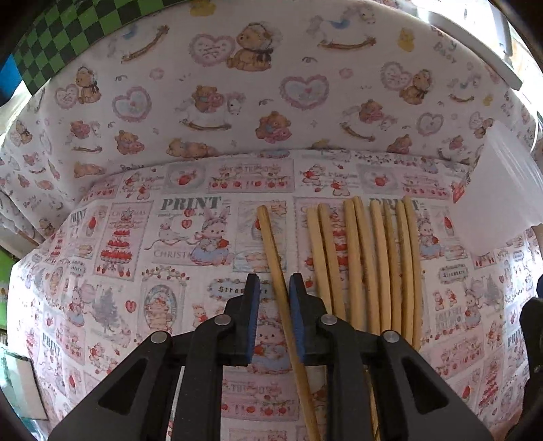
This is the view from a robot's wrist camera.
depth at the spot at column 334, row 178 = 17.3cm
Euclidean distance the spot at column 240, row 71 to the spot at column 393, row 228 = 16.6cm
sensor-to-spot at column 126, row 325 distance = 11.6cm
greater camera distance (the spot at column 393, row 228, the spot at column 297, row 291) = the spot at column 393, row 228
